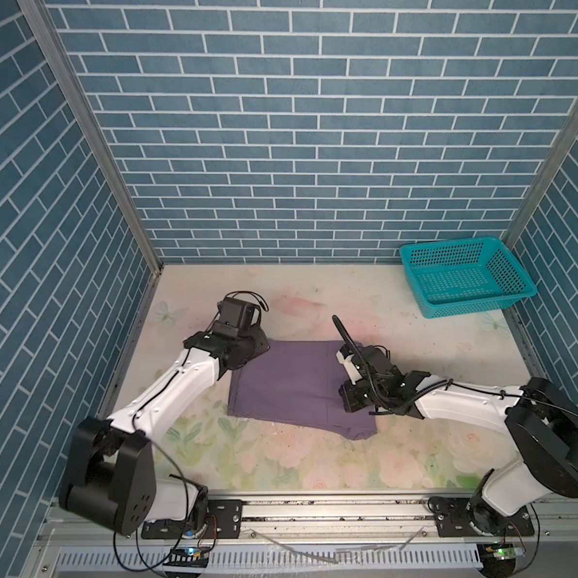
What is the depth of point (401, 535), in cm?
74.4
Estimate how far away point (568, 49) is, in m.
0.784
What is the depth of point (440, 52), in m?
0.778
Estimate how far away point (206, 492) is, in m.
0.689
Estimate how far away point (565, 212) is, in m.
0.940
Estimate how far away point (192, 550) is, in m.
0.733
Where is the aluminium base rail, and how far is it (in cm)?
(394, 521), 76.5 cm
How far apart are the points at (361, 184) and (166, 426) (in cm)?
81.0
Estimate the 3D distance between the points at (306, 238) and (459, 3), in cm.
69.1
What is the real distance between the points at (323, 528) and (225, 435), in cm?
30.2
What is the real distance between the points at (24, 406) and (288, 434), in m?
0.544
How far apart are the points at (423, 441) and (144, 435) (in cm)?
66.4
